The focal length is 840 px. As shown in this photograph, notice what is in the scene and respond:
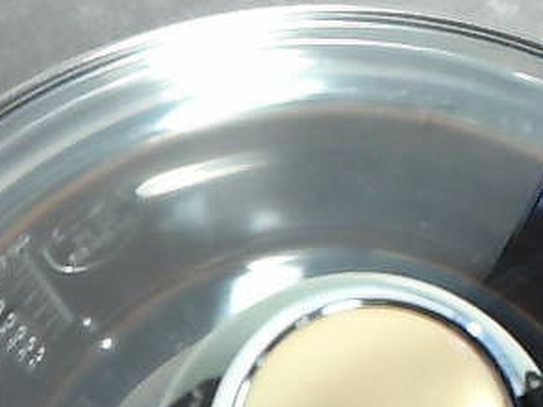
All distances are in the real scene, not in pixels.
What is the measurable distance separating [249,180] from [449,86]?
5.6 cm

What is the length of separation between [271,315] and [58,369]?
0.324ft

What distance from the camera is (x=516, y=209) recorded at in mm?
218

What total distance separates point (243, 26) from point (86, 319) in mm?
83

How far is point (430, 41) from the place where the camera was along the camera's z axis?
8.32 inches

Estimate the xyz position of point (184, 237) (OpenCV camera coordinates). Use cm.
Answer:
(-2.2, 0.9, 21.9)

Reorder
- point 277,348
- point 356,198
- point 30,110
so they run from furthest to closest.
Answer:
point 356,198
point 30,110
point 277,348

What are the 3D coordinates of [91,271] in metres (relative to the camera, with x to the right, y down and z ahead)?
(-0.044, 0.017, 0.213)

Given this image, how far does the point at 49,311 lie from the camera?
21.0cm

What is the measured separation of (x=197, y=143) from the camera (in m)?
0.21

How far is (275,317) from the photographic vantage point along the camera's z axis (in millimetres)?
122

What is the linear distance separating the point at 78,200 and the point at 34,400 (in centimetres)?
5.0

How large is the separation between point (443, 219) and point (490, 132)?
0.03 metres

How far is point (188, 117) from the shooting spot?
210mm

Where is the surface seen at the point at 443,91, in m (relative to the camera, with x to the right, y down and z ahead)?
(0.044, -0.029, 0.211)

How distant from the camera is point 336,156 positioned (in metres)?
0.22

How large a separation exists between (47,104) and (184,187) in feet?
0.12

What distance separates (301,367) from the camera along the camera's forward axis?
0.12m

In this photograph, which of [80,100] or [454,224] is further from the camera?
[454,224]

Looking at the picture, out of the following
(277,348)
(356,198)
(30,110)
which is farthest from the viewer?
(356,198)

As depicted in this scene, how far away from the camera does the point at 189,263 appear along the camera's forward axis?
22.2 cm

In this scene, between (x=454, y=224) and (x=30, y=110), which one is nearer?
(x=30, y=110)

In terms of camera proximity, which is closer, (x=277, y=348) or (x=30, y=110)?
(x=277, y=348)
